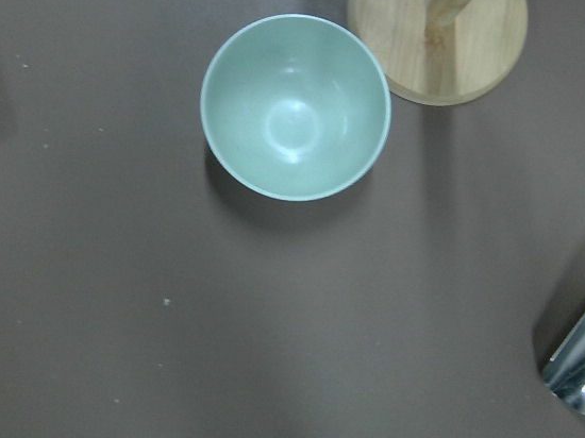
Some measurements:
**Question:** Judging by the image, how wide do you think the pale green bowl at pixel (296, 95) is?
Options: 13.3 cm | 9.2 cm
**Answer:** 13.3 cm

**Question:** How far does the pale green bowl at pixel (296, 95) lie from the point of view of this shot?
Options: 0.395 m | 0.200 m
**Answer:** 0.395 m

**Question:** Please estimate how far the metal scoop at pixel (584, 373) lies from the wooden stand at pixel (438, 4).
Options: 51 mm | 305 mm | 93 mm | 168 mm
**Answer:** 305 mm

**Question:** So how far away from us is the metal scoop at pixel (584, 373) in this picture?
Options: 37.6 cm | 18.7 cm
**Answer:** 37.6 cm

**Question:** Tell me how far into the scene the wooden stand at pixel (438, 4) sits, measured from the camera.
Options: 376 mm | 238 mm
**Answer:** 376 mm

